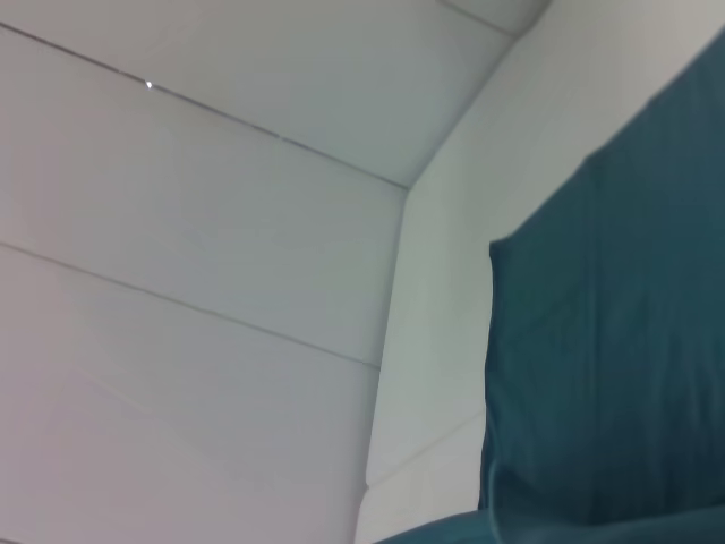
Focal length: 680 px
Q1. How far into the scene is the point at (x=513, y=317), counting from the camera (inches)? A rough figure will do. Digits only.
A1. 29

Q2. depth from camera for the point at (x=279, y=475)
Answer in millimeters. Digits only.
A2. 1019

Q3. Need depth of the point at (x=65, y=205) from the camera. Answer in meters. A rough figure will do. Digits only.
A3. 1.08

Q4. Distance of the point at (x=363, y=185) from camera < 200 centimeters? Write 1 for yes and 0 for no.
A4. 1

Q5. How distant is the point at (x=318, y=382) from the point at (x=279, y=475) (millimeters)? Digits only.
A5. 161

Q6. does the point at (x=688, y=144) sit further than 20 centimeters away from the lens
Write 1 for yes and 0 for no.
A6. 1

